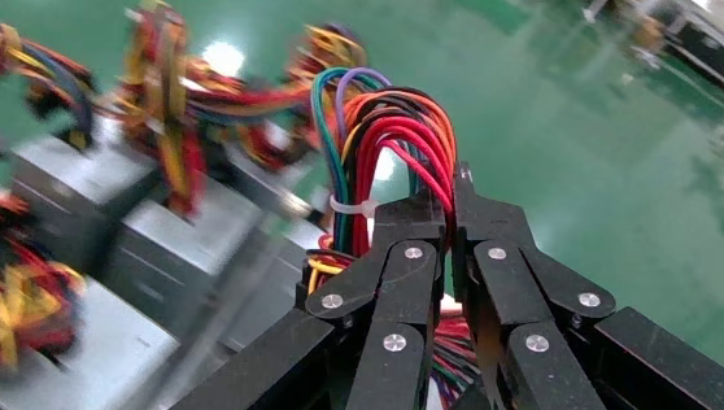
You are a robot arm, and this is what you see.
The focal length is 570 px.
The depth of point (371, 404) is 8 cm.
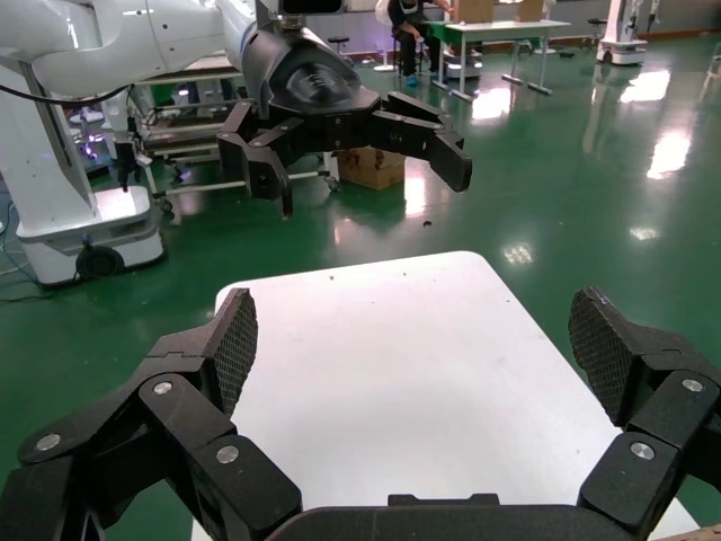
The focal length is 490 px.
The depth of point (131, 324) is 211 cm.
